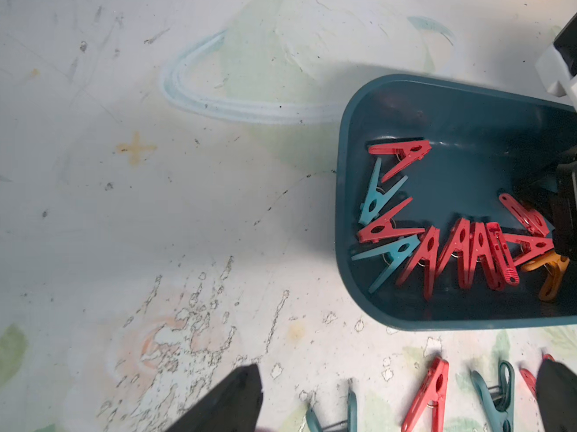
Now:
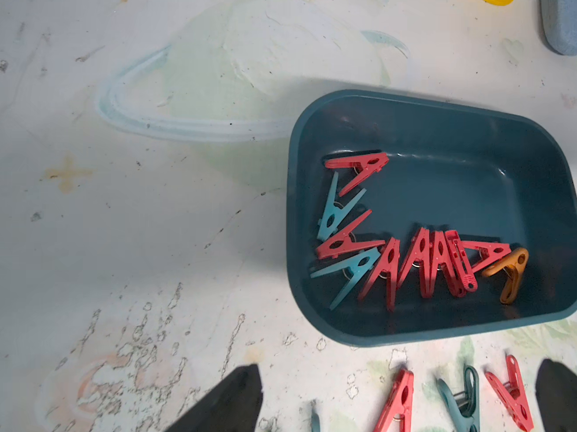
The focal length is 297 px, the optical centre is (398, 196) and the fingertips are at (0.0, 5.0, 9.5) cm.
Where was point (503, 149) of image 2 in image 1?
[549, 141]
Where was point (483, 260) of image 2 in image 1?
[524, 255]
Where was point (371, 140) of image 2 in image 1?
[415, 127]
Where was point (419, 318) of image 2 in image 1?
[456, 307]
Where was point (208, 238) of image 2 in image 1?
[257, 215]
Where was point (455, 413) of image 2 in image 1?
[489, 406]
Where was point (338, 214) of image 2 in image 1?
[380, 199]
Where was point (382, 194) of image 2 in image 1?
[423, 181]
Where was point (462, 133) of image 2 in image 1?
[506, 122]
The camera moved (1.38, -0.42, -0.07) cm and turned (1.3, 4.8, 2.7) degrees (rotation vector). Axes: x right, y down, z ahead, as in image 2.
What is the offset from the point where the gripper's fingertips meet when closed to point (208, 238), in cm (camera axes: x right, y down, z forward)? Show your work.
Same point in image 1: (257, 215)
Lens distortion: small
Without the rotation = (257, 215) rotated by (-1.3, -4.8, -2.7) degrees = (226, 230)
Disparity in x = 226 - 208 = 18 px
Pixels from centre = 226 - 398 = -172 px
Depth = (focal length × move right - pixels from centre × move ahead) / disparity = (297 × 1.38 - (-172) × (-0.07)) / 18 = (409.86 - 12.04) / 18 = 397.82 / 18 = 22.1 cm
Right of the camera ≈ -14.2 cm
Down from the camera ≈ 2.9 cm
Offset = (right, down, depth) - fingertips = (-14.2, 2.9, 22.1) - (0.0, 5.0, 9.5) = (-14.2, -2.1, 12.6) cm
Is that point where the fingertips would close? no
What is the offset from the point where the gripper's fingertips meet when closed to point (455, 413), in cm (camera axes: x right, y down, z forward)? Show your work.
Same point in image 1: (489, 406)
Lens distortion: small
Without the rotation = (489, 406) rotated by (-1.3, -4.8, -2.7) degrees = (473, 407)
Disparity in x = 473 - 455 = 18 px
Pixels from centre = 473 - 398 = 75 px
Depth = (focal length × move right - pixels from centre × move ahead) / disparity = (297 × 1.38 - 75 × (-0.07)) / 18 = (409.86 - (-5.25)) / 18 = 415.11 / 18 = 23.1 cm
Right of the camera ≈ 4.4 cm
Down from the camera ≈ 15.8 cm
Offset = (right, down, depth) - fingertips = (4.4, 15.8, 23.1) - (0.0, 5.0, 9.5) = (4.4, 10.8, 13.6) cm
Is that point where the fingertips would close? no
